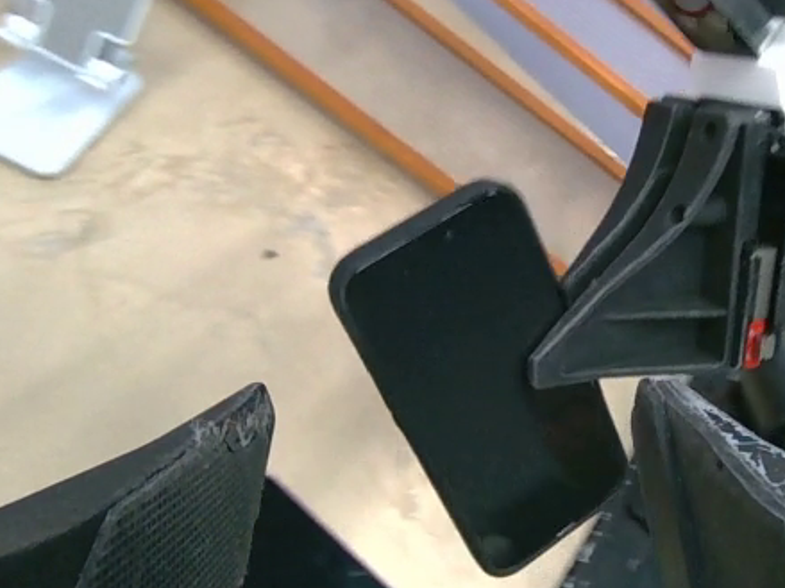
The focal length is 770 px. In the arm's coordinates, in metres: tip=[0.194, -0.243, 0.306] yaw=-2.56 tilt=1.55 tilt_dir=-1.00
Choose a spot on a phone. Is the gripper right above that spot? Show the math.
Phone: at (447, 295)
Spot straight below the gripper: below the image
Offset right in the image: about 0.026 m
Offset up in the image: about 0.091 m
Image right, in the arm's axes = (cos(yaw), sin(yaw)) = (cos(-2.56), sin(-2.56)) = (-0.836, -0.549)
Image up, in the arm's axes = (-sin(yaw), cos(yaw)) = (0.549, -0.836)
Move = offset right * image right + offset up * image up = 0.026 * (-0.836, -0.549) + 0.091 * (0.549, -0.836) = (0.028, -0.090) m
Goal = tip + move = (0.194, -0.243) + (0.028, -0.090) = (0.222, -0.333) m
Distance to move = sqrt(0.028^2 + (-0.090)^2) = 0.094 m
Lined up (within 0.02 m)? 0.094 >= 0.02, so no
